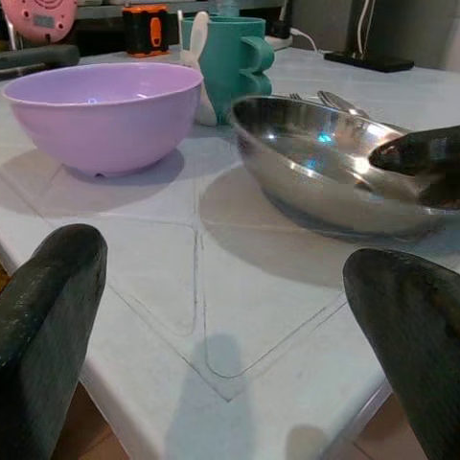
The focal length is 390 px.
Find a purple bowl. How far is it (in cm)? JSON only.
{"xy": [107, 119], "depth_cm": 24.1}
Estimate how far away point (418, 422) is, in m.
0.073
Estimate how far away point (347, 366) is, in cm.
15.1
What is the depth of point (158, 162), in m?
0.322
